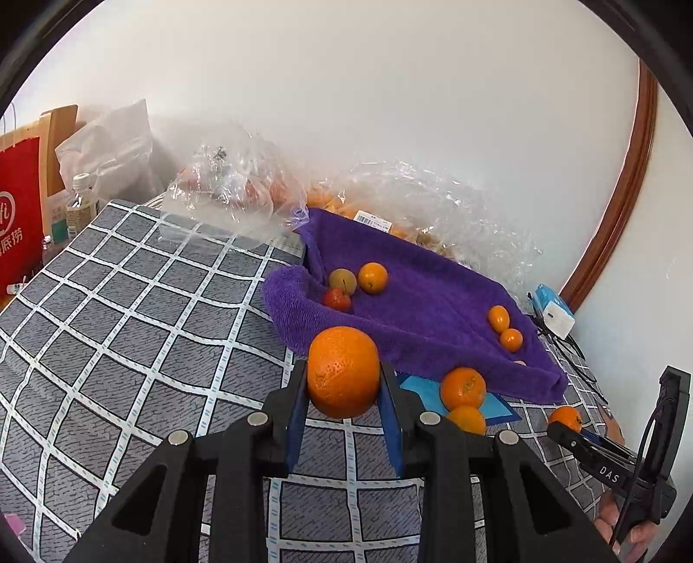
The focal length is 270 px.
[request] How far back from the lens is the spot at (422, 103)? Round it.
[reply] 37 cm.
[request] the depth at the spot at (157, 437)? Round it.
[reply] 10 cm.
[request] How far off is the spot at (149, 202) from whoever took this picture? Round it.
[reply] 27 cm.
[request] From where this photo was taken, how far away is the spot at (409, 221)? Round it.
[reply] 43 cm.
[request] Distance of the spot at (324, 90) from camera < 29 cm?
[reply] No.
[request] depth from camera for the spot at (464, 113)
Round it.
[reply] 37 cm.
[request] Tell me the distance between the camera and the spot at (213, 106). Round it.
[reply] 36 cm.
